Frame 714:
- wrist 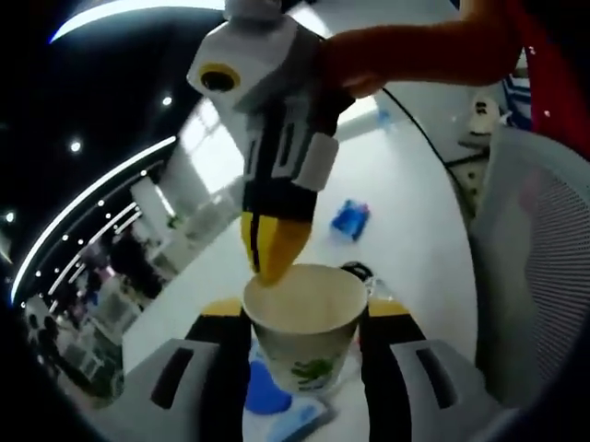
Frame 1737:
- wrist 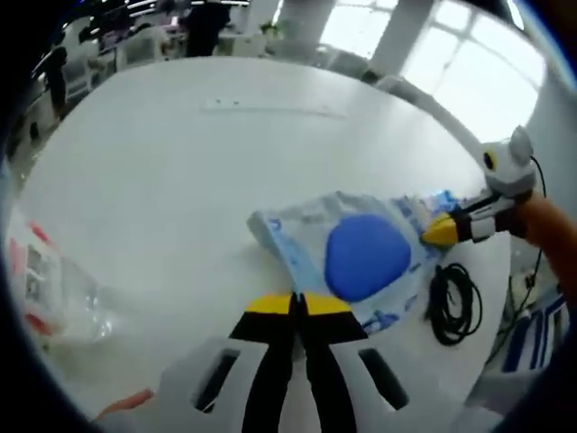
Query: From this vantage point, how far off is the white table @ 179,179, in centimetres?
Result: The camera is 16.6 centimetres from the white table @ 179,179.
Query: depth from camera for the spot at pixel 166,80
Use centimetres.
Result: Approximately 32.3 centimetres.
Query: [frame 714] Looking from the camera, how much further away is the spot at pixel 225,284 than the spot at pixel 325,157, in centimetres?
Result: 44.6 centimetres more distance.
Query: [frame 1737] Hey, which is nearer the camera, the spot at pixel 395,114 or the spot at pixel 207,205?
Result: That would be the spot at pixel 207,205.
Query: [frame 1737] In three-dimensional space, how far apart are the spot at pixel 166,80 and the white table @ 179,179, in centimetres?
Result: Roughly 41.2 centimetres.
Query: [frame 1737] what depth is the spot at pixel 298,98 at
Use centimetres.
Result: That's 37.8 centimetres.
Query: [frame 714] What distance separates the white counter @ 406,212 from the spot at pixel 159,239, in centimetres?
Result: 628.2 centimetres
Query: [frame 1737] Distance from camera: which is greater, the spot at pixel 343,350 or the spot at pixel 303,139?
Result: The spot at pixel 303,139 is further away.
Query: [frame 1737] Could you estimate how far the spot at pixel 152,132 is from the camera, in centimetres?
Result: Maybe 19.6 centimetres.
